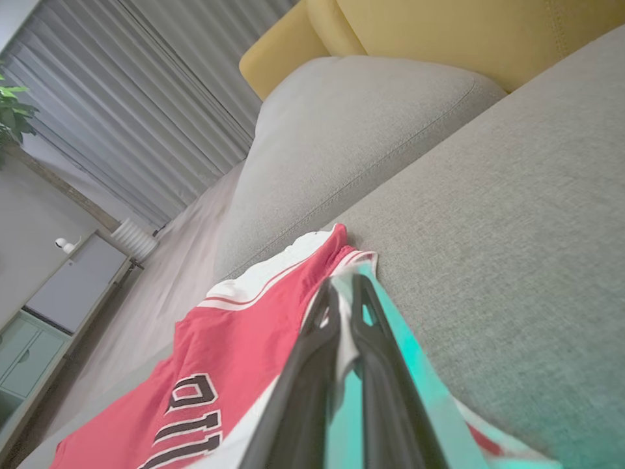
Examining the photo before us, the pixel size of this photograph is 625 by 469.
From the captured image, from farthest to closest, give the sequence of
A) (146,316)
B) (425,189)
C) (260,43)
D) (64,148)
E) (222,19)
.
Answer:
1. (64,148)
2. (222,19)
3. (260,43)
4. (146,316)
5. (425,189)

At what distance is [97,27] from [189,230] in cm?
195.6

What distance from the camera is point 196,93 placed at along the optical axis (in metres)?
3.305

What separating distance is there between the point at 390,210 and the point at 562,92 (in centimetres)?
15.2

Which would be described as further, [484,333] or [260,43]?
[260,43]

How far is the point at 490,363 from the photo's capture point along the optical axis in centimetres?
11.6

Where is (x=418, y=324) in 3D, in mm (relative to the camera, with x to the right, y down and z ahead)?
(52, 44, 150)

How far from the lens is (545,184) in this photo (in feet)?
0.538

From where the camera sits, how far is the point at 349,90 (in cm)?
71.7

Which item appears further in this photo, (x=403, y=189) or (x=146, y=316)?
(x=146, y=316)

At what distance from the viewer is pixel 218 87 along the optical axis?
129.41 inches

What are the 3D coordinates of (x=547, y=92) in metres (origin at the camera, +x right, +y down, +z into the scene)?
(0.183, -0.111, 0.238)

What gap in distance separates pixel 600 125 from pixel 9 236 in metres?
3.292

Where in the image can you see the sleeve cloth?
(348, 339)

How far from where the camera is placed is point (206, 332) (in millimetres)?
252

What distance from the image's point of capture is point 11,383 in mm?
1691

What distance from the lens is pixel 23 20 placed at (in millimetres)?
2910

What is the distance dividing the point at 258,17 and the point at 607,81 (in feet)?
11.277
